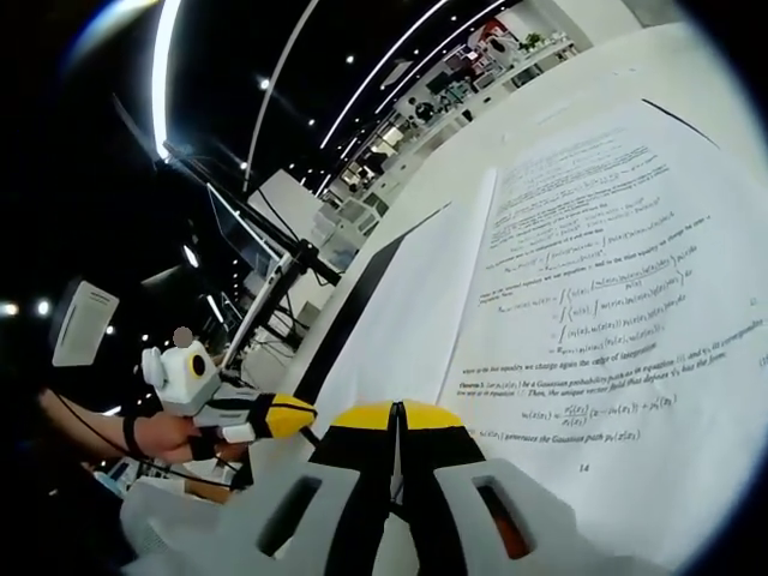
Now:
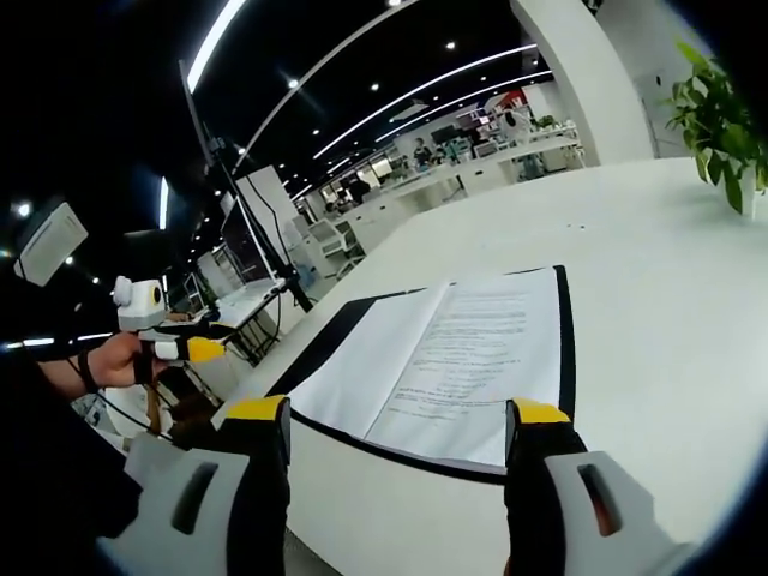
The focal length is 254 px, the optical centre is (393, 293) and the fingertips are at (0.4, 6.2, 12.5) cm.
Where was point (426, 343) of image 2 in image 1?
[494, 255]
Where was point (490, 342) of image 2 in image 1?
[623, 207]
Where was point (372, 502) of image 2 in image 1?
out of view
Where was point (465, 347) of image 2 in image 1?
[578, 233]
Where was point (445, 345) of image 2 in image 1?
[535, 243]
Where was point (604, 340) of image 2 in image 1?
out of view
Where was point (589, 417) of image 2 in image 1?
out of view
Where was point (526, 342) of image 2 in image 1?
[687, 180]
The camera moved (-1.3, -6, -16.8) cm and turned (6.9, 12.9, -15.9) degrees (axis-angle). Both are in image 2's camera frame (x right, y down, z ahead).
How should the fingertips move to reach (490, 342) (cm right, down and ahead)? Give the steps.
In image 1: (623, 207)
Lens distortion: too large to triangulate
Estimated depth: about 28.0 cm
Right of the camera: about 11.4 cm
Down from the camera: about 5.8 cm
From the fingertips = (right, down, depth) - fingertips = (11.4, 5.8, 28.0) - (0.4, 6.2, 12.5) = (11.0, -0.4, 15.5) cm
Between the fingers? no
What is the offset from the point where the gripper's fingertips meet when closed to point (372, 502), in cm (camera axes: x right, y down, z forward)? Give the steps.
In image 1: out of view, so can't triangulate
Estimated depth: about 17.6 cm
Right of the camera: about -1.9 cm
Down from the camera: about 19.4 cm
From the fingertips = (right, down, depth) - fingertips = (-1.9, 19.4, 17.6) - (0.4, 6.2, 12.5) = (-2.3, 13.2, 5.1) cm
Between the fingers? no
